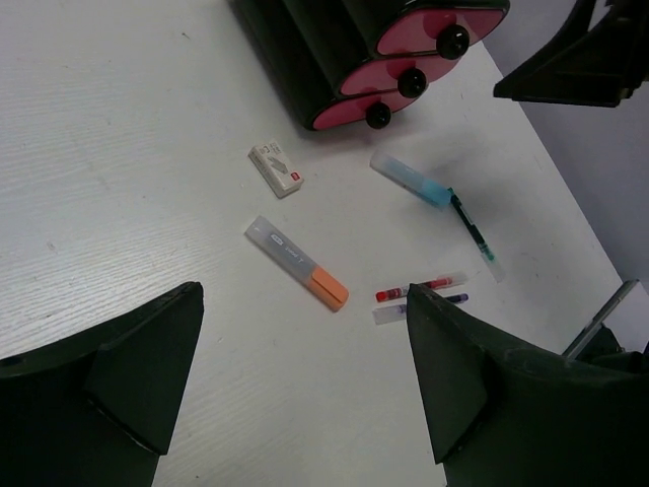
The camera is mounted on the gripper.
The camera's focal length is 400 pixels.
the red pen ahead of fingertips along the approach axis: 199 mm
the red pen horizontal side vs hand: Right
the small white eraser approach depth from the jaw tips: 237 mm
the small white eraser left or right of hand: Left
